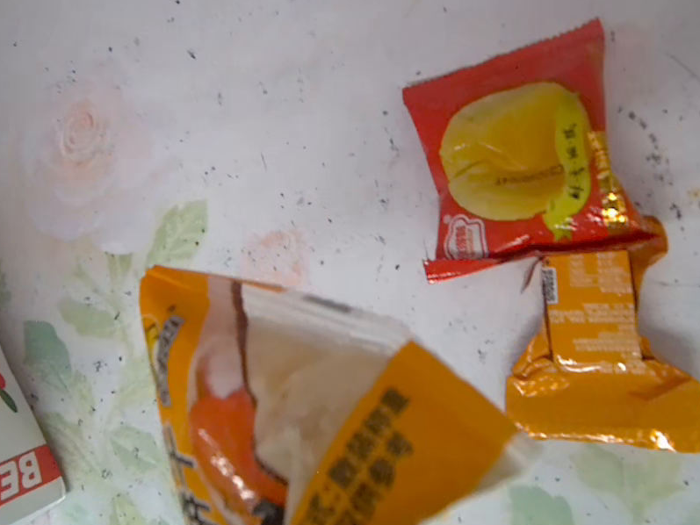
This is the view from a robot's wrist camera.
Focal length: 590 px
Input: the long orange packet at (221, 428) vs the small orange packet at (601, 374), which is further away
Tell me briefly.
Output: It would be the small orange packet.
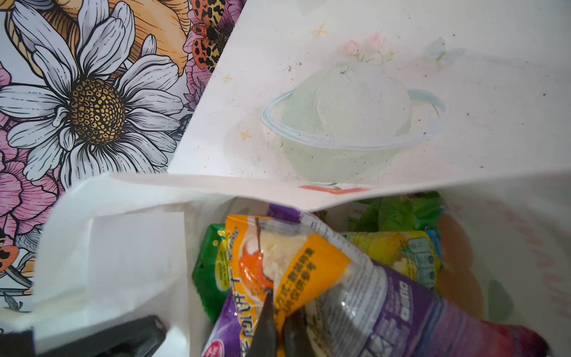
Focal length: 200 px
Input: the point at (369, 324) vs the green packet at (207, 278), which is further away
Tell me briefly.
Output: It would be the green packet at (207, 278).
